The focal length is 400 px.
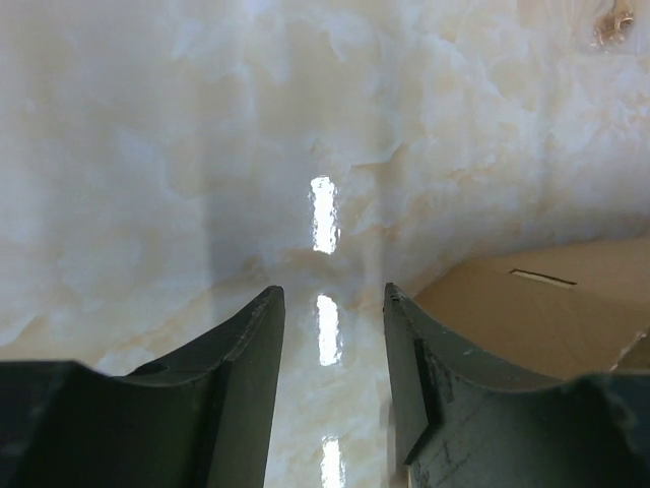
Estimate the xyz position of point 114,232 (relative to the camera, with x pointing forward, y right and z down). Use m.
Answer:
(0.132, -0.072, -0.004)

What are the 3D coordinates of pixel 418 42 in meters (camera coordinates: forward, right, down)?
(0.166, 0.037, -0.085)

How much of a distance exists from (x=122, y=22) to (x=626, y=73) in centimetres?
25.3

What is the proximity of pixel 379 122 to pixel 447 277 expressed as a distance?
3.05 inches

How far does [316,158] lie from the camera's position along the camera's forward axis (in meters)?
0.156

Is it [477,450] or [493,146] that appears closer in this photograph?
[477,450]

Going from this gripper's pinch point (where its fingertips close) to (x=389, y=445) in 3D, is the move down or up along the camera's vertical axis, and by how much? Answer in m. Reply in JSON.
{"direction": "down", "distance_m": 0.081}

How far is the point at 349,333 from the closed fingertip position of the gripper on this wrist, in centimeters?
3.4

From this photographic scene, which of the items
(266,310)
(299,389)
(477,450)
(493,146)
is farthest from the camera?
(493,146)

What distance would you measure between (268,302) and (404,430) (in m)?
0.054

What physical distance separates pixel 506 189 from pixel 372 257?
0.268 ft

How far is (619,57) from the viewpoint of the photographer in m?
0.216

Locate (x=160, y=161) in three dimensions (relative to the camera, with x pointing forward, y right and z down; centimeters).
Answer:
(13.4, -5.8, -2.8)

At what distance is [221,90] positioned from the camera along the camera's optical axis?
0.454 ft

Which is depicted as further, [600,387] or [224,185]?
[224,185]

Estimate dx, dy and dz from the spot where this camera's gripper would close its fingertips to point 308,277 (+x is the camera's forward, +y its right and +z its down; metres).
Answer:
(0.014, -0.010, -0.006)

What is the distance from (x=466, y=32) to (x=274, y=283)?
5.43 inches

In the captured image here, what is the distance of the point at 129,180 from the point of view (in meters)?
0.131

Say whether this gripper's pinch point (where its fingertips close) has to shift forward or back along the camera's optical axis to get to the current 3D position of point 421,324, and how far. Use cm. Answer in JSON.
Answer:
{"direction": "back", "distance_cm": 4.7}

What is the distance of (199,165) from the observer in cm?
13.9

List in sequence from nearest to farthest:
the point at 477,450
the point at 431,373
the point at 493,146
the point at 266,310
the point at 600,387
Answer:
the point at 600,387, the point at 477,450, the point at 431,373, the point at 266,310, the point at 493,146

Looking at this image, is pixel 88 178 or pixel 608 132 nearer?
pixel 88 178

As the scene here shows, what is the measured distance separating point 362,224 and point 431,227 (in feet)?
0.119

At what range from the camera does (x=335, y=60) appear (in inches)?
6.01

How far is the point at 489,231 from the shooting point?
0.198 meters

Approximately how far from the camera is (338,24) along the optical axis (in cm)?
15.1

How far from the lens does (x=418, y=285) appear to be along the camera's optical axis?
0.186 metres
